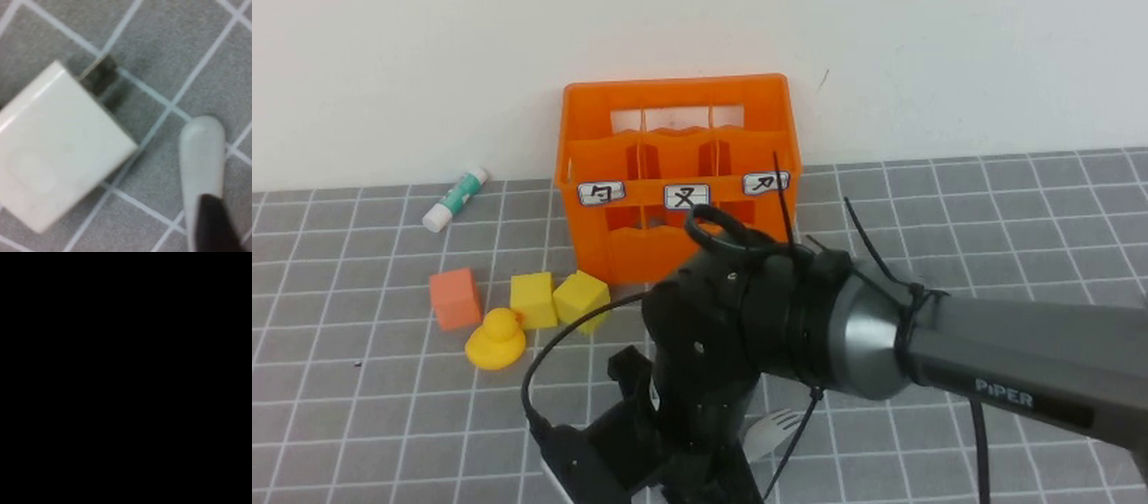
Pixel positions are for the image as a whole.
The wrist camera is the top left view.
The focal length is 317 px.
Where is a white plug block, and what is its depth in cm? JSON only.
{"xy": [45, 168], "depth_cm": 11.9}
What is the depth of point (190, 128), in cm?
15.0
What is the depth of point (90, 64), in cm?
14.0
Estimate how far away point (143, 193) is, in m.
0.159
